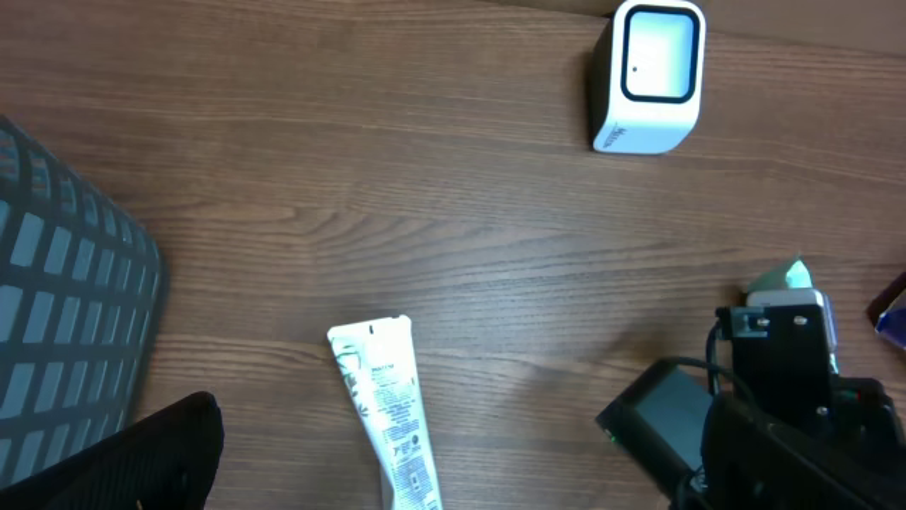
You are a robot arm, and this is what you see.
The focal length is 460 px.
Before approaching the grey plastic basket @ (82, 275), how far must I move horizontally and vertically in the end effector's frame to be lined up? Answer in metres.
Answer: Move the gripper 0.219 metres left and 0.055 metres down.
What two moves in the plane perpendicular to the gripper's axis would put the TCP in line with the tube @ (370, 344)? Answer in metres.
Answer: The in-plane displacement from the gripper axis to the tube @ (370, 344) amounts to 0.071 metres left and 0.164 metres down.
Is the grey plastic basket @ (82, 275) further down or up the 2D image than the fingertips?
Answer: In the 2D image, the grey plastic basket @ (82, 275) appears further up.
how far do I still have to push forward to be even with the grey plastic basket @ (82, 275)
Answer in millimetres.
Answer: About 164 millimetres along the axis.
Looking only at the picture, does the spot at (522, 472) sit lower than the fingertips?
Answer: Yes.
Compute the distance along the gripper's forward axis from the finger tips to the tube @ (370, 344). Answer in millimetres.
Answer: 242 millimetres or so.
